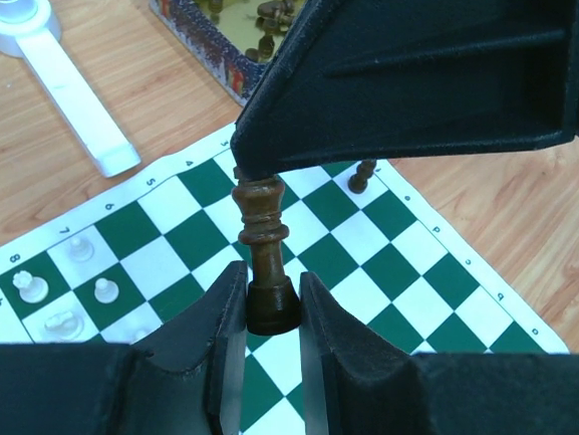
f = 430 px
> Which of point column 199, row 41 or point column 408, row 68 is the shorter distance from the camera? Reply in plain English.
Of point column 408, row 68 and point column 199, row 41, the one nearer the lens is point column 408, row 68.
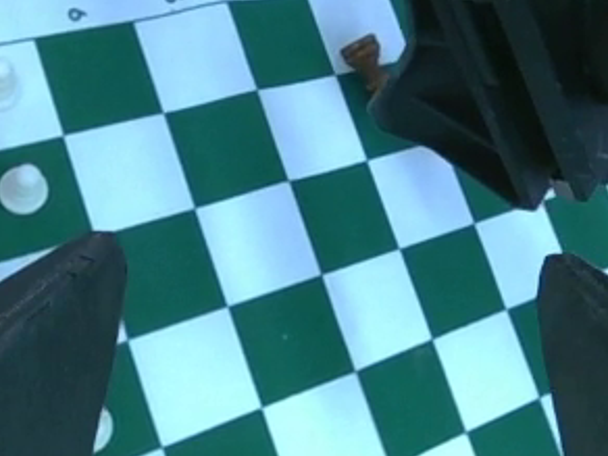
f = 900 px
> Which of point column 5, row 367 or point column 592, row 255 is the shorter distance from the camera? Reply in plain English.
Of point column 592, row 255 and point column 5, row 367, the one nearer the lens is point column 5, row 367.
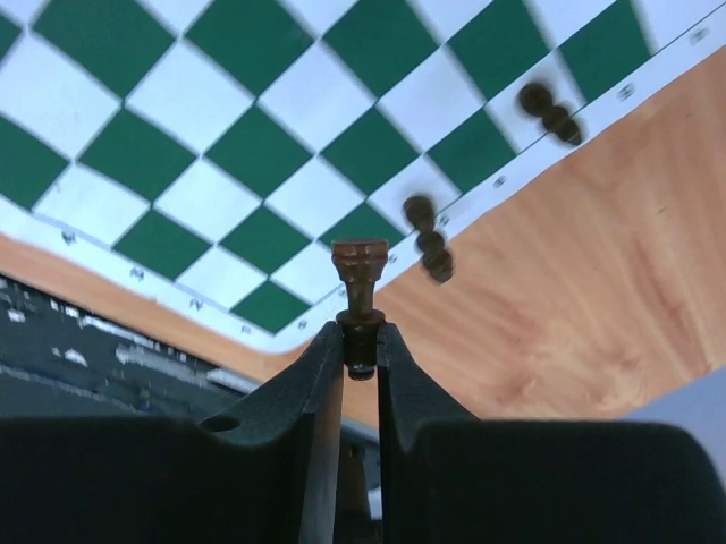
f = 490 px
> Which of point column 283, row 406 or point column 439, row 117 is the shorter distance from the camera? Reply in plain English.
Of point column 439, row 117 and point column 283, row 406, the one nearer the lens is point column 283, row 406.
